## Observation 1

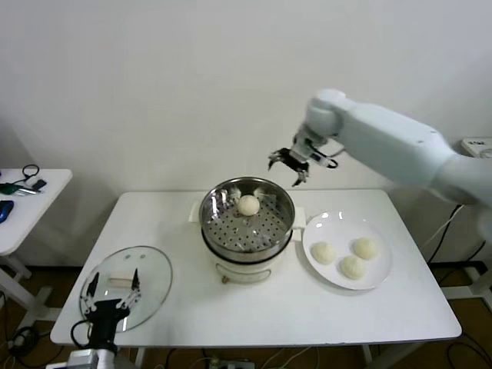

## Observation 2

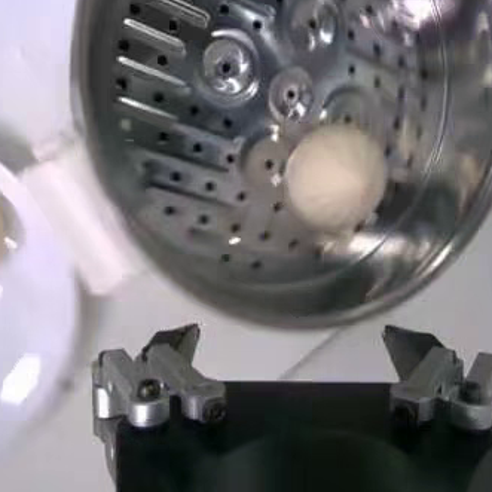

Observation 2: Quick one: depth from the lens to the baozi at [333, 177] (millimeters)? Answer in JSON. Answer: {"value_mm": 329}
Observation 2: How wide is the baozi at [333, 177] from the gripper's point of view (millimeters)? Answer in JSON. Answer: {"value_mm": 71}
